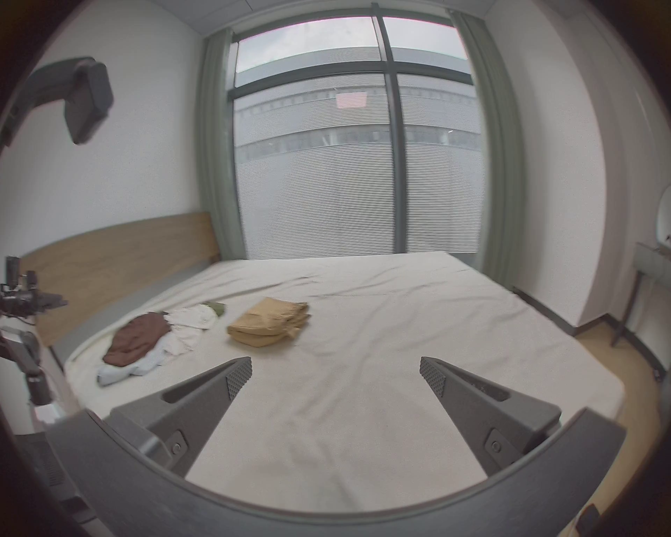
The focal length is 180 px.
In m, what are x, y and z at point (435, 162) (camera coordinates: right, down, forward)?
(0.792, -0.840, 1.188)

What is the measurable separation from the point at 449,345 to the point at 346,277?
621 millimetres

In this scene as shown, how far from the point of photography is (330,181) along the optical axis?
1375 mm

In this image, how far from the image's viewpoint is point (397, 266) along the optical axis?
107.2 cm

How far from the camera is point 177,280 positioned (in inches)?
41.29

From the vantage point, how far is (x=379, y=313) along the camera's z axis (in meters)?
0.624

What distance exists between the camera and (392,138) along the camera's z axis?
1.199 m

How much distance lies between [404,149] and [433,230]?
0.670m

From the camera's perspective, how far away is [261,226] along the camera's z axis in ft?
4.989

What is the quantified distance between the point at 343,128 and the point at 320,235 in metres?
0.915

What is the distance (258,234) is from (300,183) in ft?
1.893

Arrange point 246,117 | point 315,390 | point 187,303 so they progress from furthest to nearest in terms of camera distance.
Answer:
point 246,117 → point 187,303 → point 315,390

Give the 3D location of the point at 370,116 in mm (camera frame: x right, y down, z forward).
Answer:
(293, -1237, 1180)

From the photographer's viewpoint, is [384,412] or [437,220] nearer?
[384,412]

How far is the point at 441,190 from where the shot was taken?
1.246 meters

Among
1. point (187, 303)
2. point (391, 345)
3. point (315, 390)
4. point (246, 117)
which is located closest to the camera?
point (315, 390)

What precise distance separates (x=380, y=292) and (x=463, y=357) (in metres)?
0.438

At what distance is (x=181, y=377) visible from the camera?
0.356 meters

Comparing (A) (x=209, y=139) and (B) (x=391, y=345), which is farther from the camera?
(A) (x=209, y=139)

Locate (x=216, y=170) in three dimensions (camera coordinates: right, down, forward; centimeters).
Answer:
(-97.1, -81.4, 120.8)

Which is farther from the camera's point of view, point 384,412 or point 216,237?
point 216,237

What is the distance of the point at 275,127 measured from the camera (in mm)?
1252

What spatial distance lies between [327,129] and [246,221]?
106.4cm
